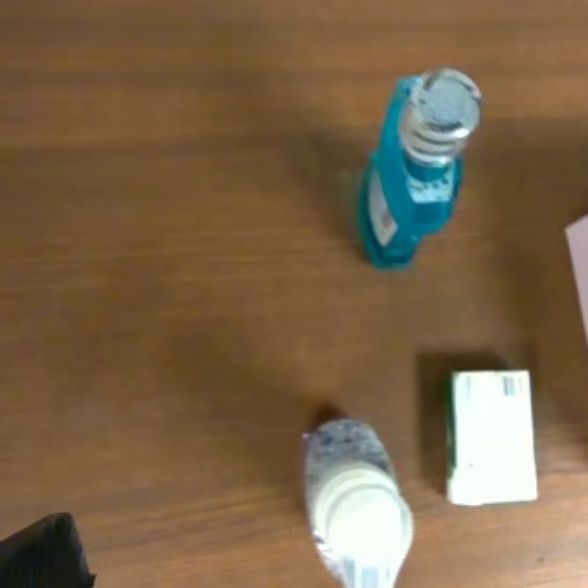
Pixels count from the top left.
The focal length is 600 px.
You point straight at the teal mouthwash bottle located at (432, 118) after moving two centimetres to the right and four centimetres up.
